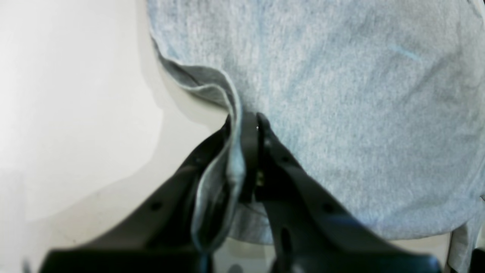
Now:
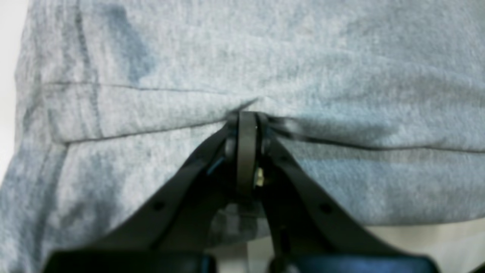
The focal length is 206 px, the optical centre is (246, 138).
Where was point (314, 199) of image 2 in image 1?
on the gripper
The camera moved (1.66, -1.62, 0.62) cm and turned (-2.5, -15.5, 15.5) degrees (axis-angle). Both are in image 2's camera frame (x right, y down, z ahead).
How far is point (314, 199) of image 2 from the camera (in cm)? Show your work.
Same point in image 1: it moves with the camera, so can't triangulate
Depth by eye ≈ 6.8 cm
